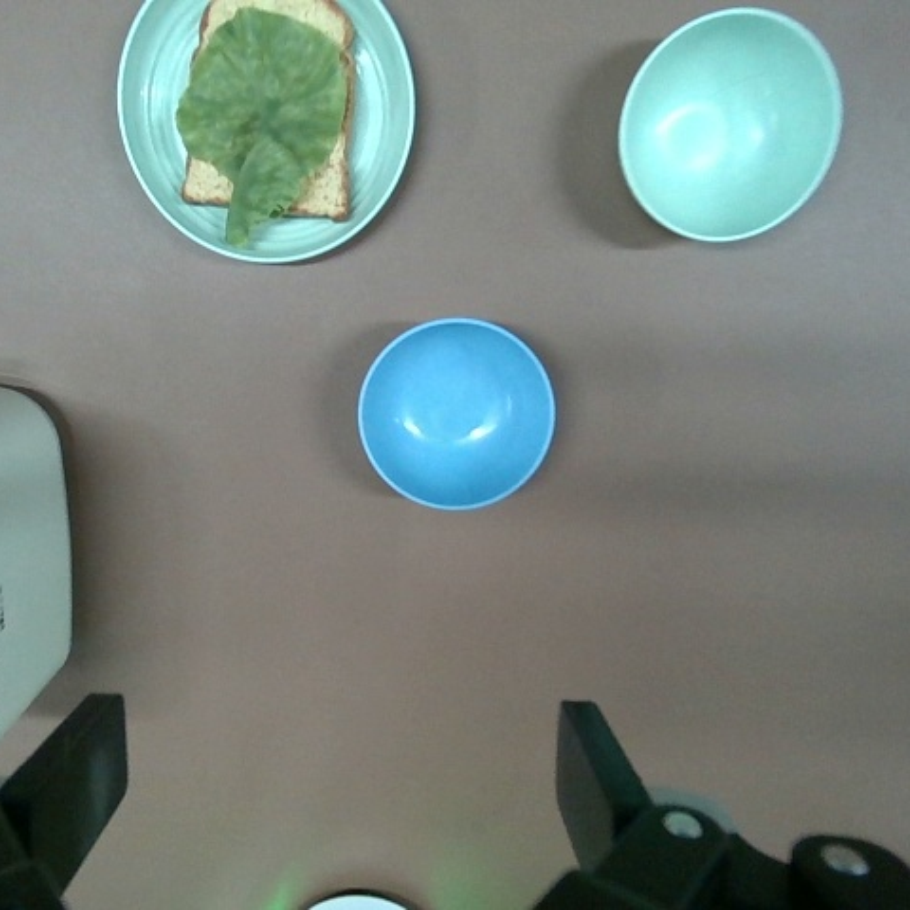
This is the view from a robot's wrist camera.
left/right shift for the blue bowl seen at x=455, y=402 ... Right: 6.0 centimetres
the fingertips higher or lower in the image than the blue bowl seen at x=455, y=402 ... Lower
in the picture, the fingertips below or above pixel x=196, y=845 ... Above
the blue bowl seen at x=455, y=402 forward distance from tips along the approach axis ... 39.8 centimetres
